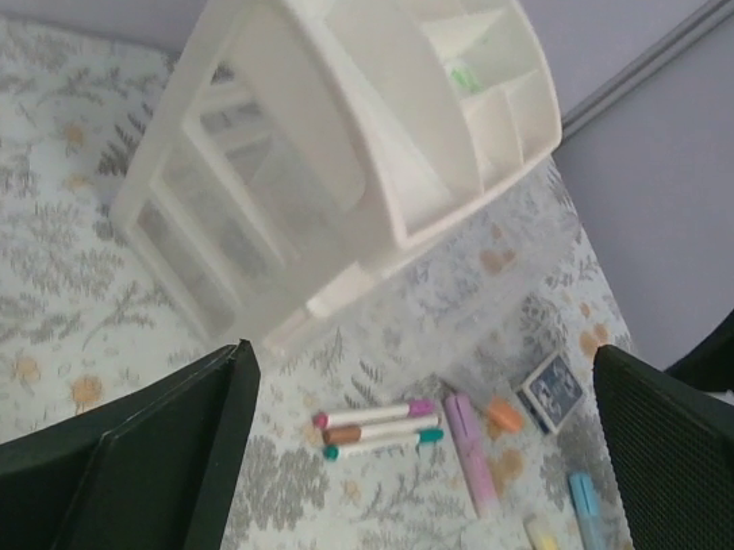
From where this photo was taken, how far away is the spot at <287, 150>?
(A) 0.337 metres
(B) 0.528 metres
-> A
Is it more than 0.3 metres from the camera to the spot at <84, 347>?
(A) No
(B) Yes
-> B
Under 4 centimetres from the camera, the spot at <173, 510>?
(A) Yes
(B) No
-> B
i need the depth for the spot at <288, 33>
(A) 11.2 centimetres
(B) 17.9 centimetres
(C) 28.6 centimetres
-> C
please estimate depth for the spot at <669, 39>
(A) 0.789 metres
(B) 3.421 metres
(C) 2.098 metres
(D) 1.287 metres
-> A
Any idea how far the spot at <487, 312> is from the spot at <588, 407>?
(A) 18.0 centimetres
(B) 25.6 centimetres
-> A
